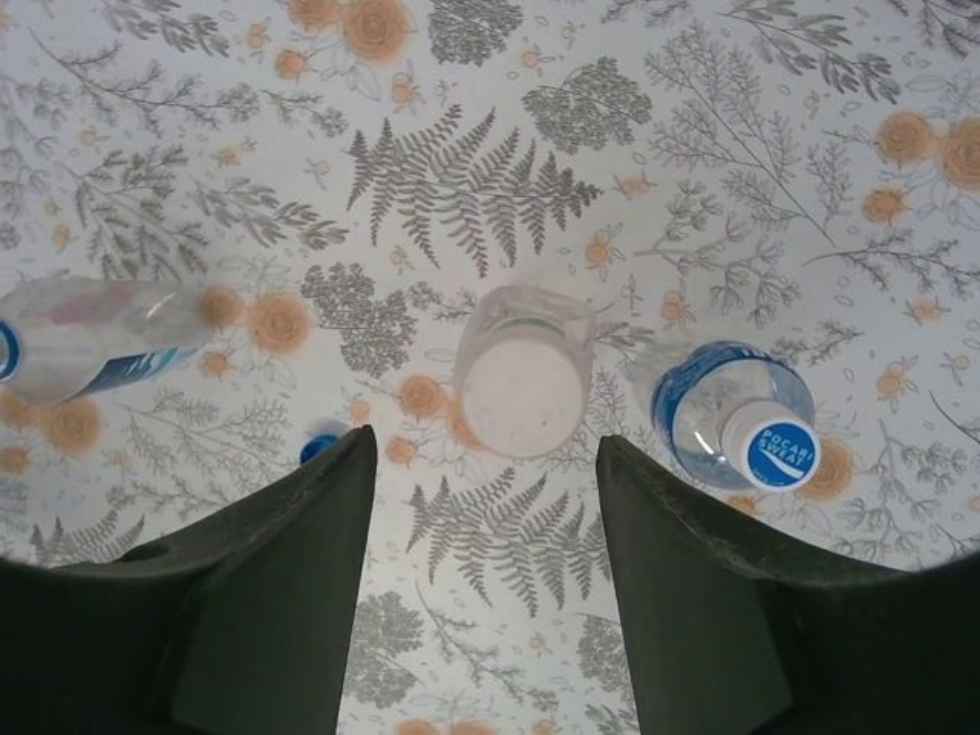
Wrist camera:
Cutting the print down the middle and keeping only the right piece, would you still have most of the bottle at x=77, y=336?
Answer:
No.
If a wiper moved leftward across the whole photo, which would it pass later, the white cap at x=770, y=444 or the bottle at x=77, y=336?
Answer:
The bottle.
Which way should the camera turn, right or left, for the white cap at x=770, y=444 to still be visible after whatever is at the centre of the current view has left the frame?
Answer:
Right.
